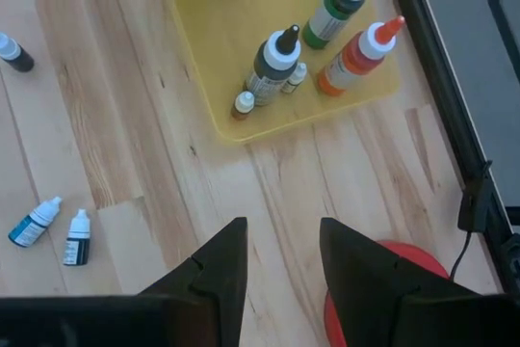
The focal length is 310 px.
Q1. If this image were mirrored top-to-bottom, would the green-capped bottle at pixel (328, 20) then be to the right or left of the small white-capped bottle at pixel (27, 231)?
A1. Right.

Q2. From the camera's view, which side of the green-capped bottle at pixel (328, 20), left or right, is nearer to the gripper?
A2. Left.

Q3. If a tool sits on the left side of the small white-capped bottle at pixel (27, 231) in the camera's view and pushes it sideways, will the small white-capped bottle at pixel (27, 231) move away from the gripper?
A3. No.

